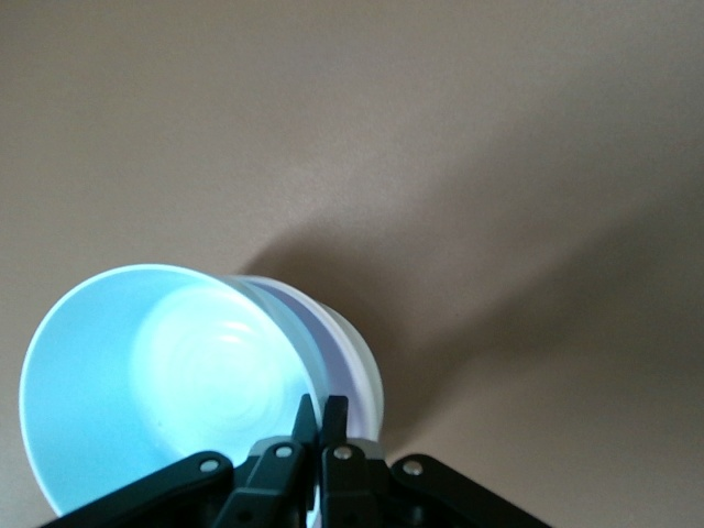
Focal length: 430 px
In terms of distance to the camera, between point (199, 149) and the blue bowl at (155, 385) the larger belongs to point (199, 149).
Going straight from point (464, 272) to the blue bowl at (155, 385) covers 0.155 metres.
Relative to the camera, point (220, 244) sits at a depth of 0.233 metres.
Looking at point (121, 283) and point (296, 22), the one further back is point (296, 22).
From where the picture was taken, point (426, 367) is about 0.218 metres away.
